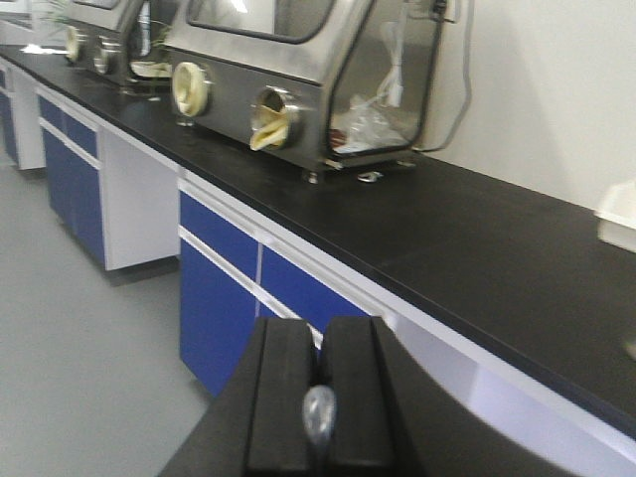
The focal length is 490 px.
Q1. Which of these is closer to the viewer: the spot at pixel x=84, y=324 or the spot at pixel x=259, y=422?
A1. spot at pixel x=259, y=422

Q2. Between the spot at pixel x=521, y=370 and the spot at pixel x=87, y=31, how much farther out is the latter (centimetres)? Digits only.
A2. 137

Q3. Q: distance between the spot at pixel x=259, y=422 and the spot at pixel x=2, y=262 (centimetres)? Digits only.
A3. 241

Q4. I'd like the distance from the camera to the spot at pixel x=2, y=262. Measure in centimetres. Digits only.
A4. 209

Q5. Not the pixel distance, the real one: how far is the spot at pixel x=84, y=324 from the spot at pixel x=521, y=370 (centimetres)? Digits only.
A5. 158

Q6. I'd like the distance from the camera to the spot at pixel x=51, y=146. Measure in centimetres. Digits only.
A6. 220

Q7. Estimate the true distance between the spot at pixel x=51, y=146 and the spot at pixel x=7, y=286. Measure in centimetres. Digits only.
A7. 65

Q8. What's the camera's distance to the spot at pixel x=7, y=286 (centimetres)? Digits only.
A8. 193

